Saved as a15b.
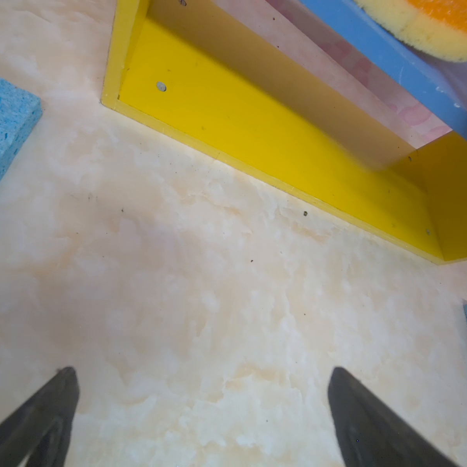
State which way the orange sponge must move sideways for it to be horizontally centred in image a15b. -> left
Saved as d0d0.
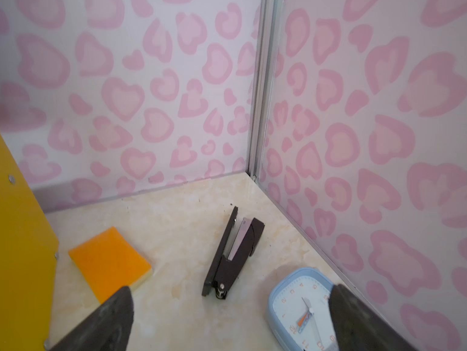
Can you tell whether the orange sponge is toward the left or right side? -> left
